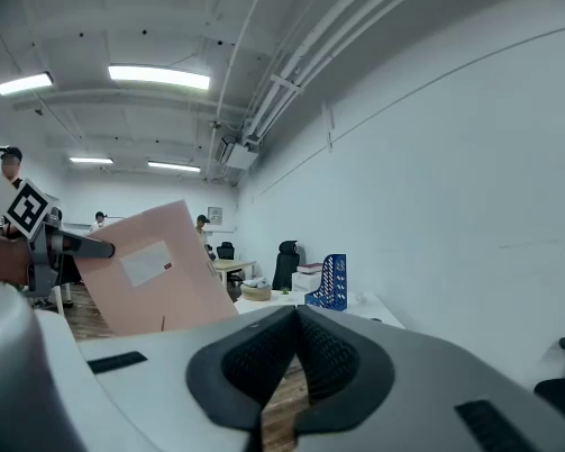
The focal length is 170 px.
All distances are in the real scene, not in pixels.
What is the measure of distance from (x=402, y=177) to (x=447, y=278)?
2.276ft

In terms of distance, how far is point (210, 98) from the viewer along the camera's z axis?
8.088ft

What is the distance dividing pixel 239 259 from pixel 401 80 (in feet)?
16.985

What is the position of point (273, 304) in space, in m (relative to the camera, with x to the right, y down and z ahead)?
(-0.061, 0.496, 1.024)

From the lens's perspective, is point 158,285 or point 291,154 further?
point 291,154

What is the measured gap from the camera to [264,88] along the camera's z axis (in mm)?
1934

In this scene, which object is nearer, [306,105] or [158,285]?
[158,285]

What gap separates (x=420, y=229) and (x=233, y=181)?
559.2 cm

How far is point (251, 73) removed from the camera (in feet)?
6.772

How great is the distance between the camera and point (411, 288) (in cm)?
86.9

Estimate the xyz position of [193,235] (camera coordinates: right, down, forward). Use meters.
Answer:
(-0.184, 0.020, 0.333)

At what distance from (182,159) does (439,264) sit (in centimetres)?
548.0

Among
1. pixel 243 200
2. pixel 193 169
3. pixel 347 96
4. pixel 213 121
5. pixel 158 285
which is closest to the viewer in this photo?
pixel 158 285

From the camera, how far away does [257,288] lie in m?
1.075

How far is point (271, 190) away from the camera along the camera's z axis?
118.19 inches

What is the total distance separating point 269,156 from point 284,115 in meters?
0.849

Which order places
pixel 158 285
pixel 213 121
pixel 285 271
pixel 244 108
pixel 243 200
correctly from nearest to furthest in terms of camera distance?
pixel 158 285 → pixel 285 271 → pixel 213 121 → pixel 244 108 → pixel 243 200

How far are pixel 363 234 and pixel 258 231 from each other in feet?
8.314

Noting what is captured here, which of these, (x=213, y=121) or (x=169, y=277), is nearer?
(x=169, y=277)

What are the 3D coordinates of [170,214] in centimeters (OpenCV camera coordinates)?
(-22.9, -2.3, 31.4)

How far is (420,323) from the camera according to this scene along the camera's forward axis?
776 mm

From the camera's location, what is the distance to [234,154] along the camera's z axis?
3240 millimetres

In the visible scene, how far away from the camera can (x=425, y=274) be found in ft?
2.622
